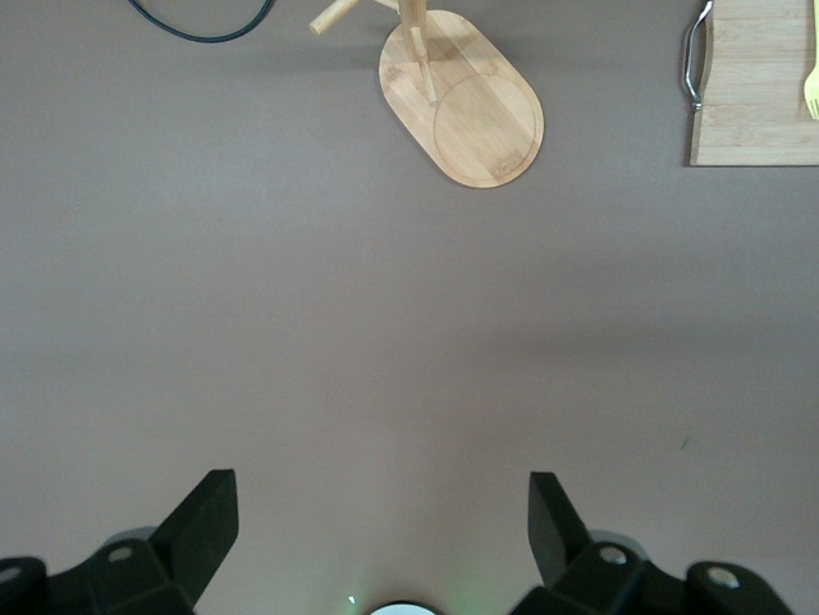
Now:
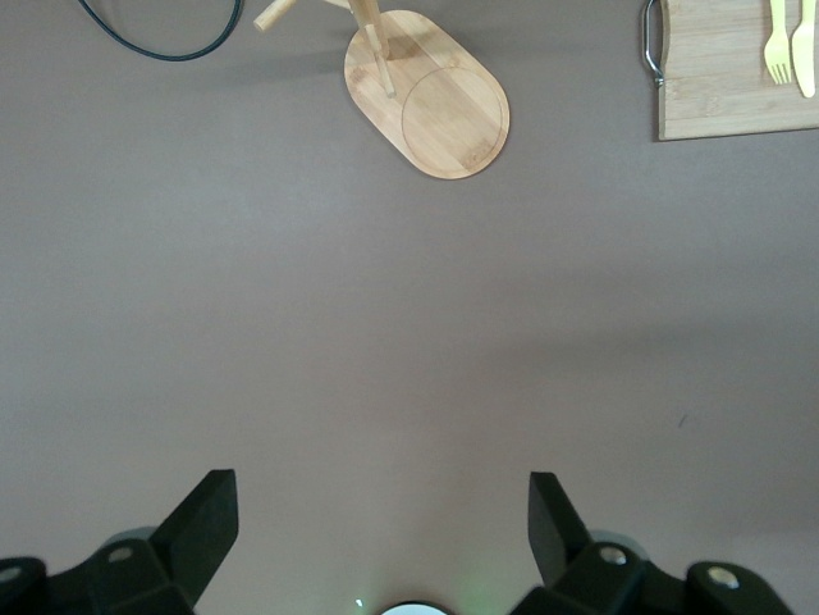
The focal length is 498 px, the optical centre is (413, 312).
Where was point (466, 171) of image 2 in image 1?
[494, 180]
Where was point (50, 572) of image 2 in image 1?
on the gripper
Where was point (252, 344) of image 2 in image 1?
[263, 338]
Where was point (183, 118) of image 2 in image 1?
[208, 103]
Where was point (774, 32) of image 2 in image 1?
[816, 67]
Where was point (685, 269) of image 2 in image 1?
[702, 295]
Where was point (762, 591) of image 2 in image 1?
on the gripper
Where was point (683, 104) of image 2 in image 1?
[719, 131]
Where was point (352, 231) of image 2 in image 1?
[374, 232]
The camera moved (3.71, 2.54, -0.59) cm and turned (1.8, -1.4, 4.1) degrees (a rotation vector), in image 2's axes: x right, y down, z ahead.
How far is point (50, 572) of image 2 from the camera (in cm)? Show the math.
In image 1: it moves with the camera, so can't triangulate
Depth ≈ 72.9 cm
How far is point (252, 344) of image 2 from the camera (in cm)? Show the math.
In image 1: (263, 338)
Lens distortion: small
Without the rotation = (263, 338) rotated by (-1.8, 1.4, -4.1) degrees = (279, 364)
Disparity in x = 279 - 252 = 27 px
Pixels from centre = 279 - 413 = -134 px
Depth = (focal length · move right - pixels from centre · move ahead) / disparity = (498 · 3.71 - (-134) · (-0.59)) / 27 = (1847.58 - 79.06) / 27 = 1768.52 / 27 = 65.5 cm
